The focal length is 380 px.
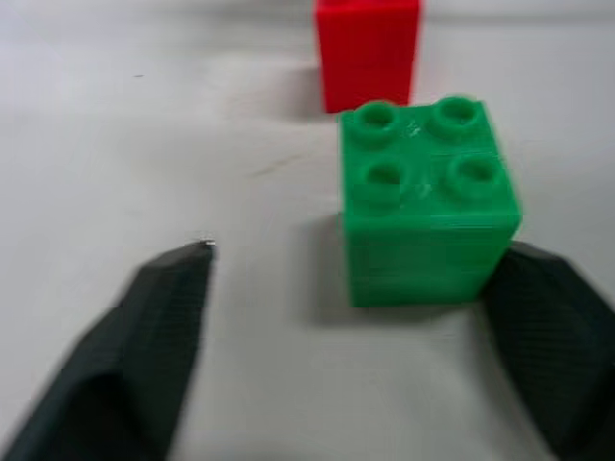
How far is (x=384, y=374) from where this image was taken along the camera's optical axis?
8.6cm

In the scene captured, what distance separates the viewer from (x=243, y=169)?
12.5cm

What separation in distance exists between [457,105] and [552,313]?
0.152ft

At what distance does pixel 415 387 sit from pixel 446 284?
0.94 inches

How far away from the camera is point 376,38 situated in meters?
0.111

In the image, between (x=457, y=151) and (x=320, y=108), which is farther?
(x=320, y=108)

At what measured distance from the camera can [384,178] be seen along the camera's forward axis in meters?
0.076

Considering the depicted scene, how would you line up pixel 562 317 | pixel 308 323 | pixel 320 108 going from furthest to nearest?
pixel 320 108 > pixel 308 323 > pixel 562 317

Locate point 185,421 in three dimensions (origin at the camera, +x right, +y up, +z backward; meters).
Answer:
(-0.026, -0.040, -0.080)

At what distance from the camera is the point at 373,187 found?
72 mm

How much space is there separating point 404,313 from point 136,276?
6.1 cm

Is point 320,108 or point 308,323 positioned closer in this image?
point 308,323

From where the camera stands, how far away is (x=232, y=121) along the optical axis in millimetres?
139

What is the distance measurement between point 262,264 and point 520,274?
62 mm

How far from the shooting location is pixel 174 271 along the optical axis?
0.074 meters

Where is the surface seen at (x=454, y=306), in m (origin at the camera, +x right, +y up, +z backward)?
(0.036, -0.018, -0.093)

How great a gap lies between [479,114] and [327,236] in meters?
0.049

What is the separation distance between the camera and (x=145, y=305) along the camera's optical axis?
0.065 meters

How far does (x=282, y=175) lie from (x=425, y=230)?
0.202ft

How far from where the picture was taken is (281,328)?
0.093 m

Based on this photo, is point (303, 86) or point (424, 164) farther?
point (303, 86)

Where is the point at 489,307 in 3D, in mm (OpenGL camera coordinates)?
(42, -18, -88)

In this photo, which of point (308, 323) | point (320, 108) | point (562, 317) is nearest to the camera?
point (562, 317)
